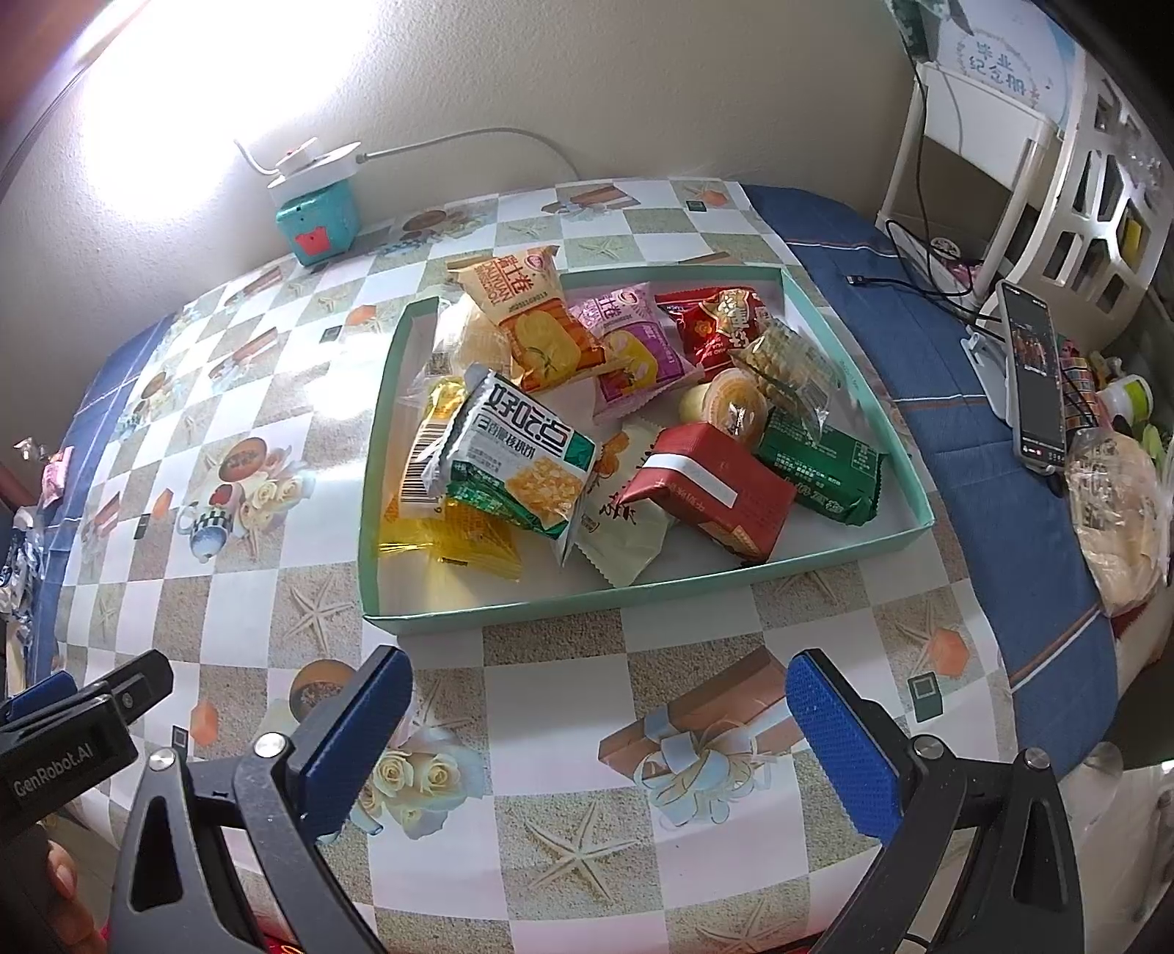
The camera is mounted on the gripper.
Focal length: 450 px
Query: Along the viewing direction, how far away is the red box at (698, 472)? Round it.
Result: 7 inches
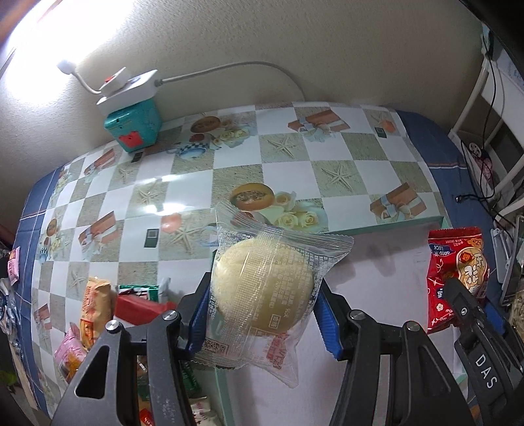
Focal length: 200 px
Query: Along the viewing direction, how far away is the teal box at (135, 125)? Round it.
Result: 10 inches
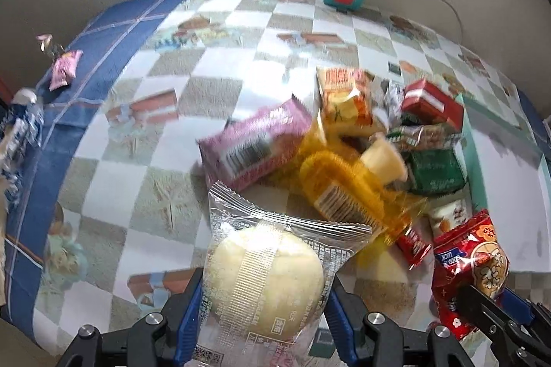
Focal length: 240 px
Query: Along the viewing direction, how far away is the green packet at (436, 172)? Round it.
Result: 7 inches
